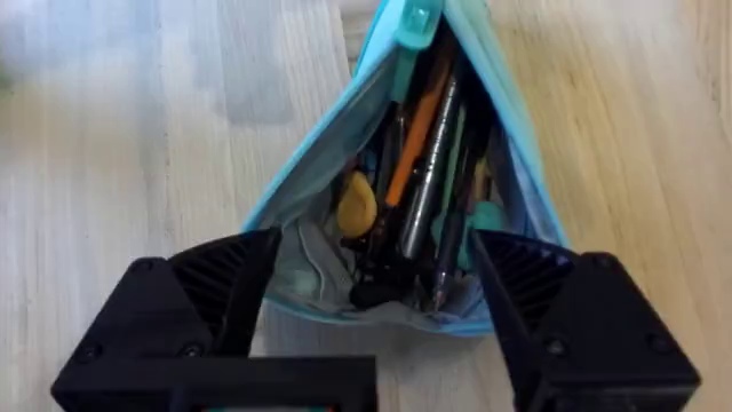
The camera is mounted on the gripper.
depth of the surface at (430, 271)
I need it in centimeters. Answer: 23.5 centimeters
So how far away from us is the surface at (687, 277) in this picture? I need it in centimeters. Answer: 25.0 centimeters
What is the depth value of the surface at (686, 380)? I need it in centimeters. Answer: 9.7 centimeters
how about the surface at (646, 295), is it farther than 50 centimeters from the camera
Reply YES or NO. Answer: NO
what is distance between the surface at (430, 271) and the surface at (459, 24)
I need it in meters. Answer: 0.132 meters
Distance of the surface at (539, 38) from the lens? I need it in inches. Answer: 11.2 inches
